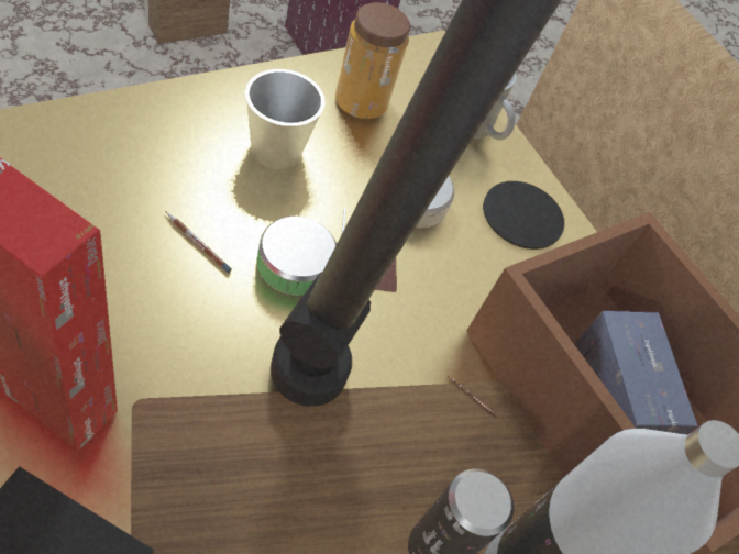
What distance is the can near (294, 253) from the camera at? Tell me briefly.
Close to 83.6 cm.
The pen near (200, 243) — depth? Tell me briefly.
Depth: 85.2 cm.
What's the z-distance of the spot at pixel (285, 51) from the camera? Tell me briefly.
Estimated at 209.5 cm.
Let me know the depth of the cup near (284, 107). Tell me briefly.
It's 94.7 cm away.
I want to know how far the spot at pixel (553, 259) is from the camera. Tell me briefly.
Roughly 79.3 cm.
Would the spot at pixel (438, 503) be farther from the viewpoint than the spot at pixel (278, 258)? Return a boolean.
false
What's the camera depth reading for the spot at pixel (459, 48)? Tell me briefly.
I'd estimate 43.2 cm.
